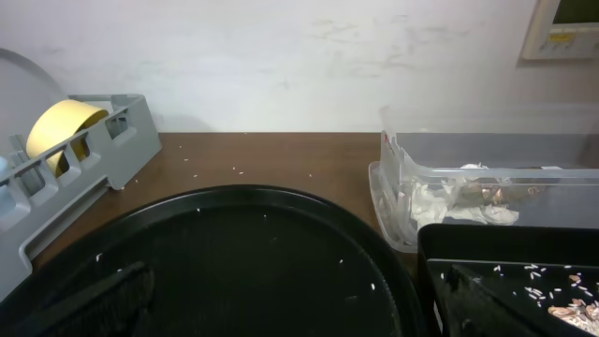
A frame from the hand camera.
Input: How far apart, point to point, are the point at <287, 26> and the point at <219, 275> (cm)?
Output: 43.3 centimetres
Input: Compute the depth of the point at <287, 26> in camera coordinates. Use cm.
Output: 53.9 centimetres
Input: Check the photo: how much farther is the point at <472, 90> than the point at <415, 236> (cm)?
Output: 24.6 centimetres
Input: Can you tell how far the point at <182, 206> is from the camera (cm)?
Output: 40.1 centimetres
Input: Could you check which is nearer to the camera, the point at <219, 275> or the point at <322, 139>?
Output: the point at <219, 275>
